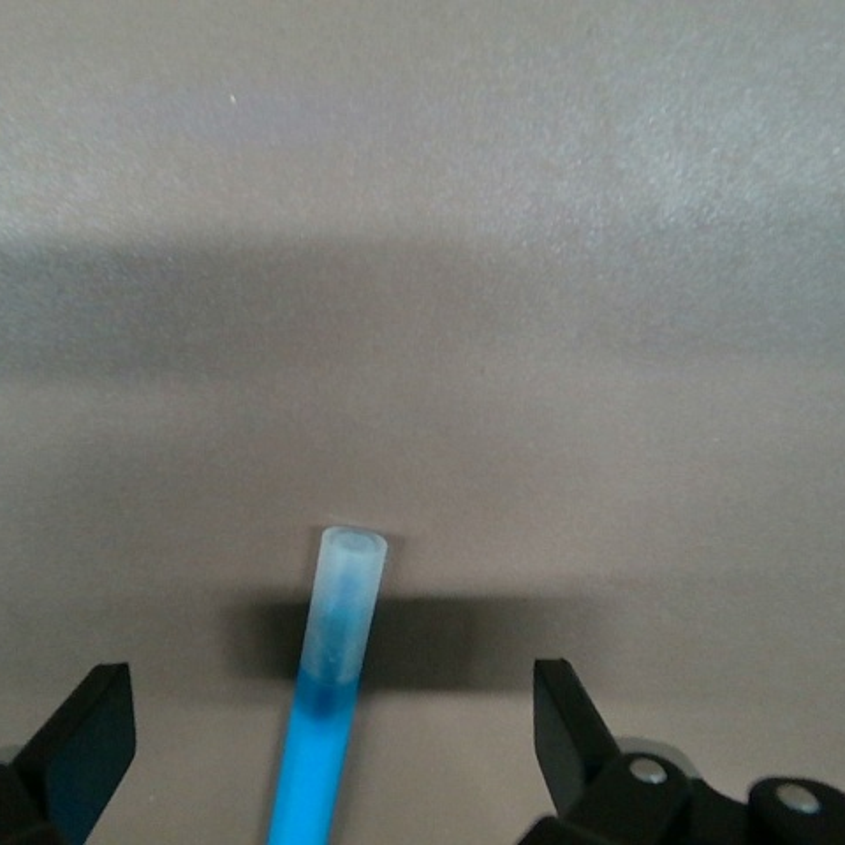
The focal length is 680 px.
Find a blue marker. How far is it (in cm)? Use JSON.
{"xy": [328, 705], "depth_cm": 15.8}
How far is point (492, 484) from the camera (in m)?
0.154
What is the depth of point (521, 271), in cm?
14.1
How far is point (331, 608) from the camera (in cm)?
15.5
